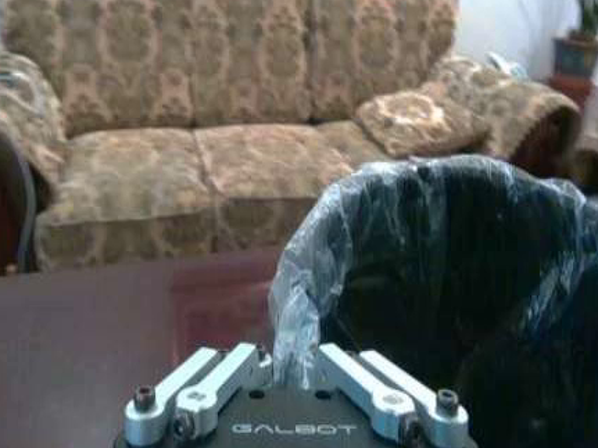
Question: How far into the scene is pixel [472, 125], counting from the camera?
Answer: 6.0 ft

Question: In terms of distance to the camera, which is greater: pixel [351, 126] or pixel [74, 144]?
Answer: pixel [351, 126]

Question: Could you check if pixel [58, 293] is closer to the camera than 7 ft?
Answer: yes

